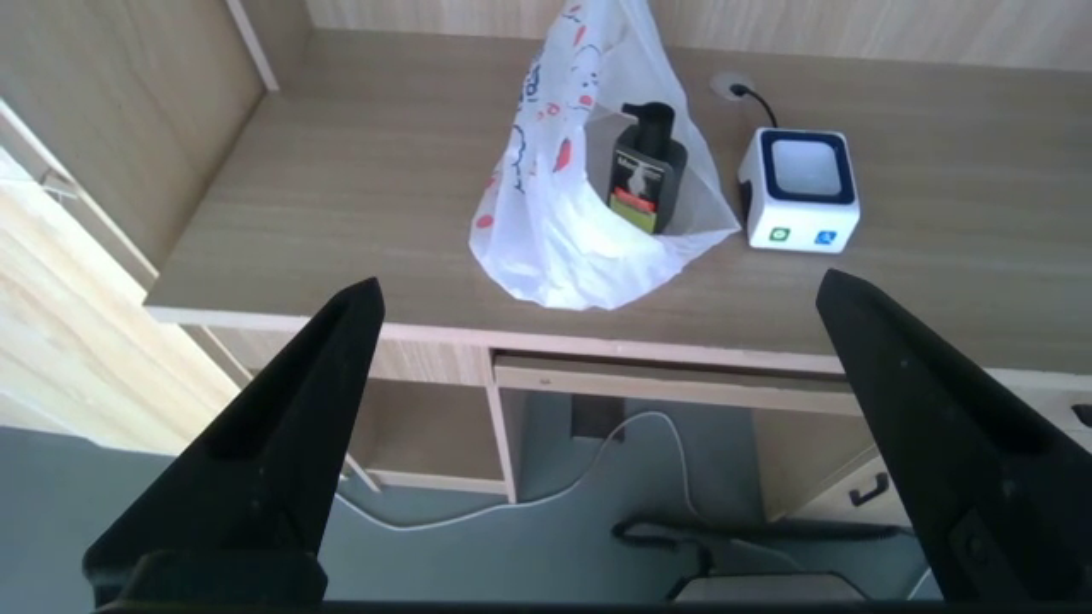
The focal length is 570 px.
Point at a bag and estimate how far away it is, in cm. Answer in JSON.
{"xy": [570, 258], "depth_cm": 47.3}
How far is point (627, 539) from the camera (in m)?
1.090
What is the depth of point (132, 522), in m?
0.071
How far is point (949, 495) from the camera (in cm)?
8.8
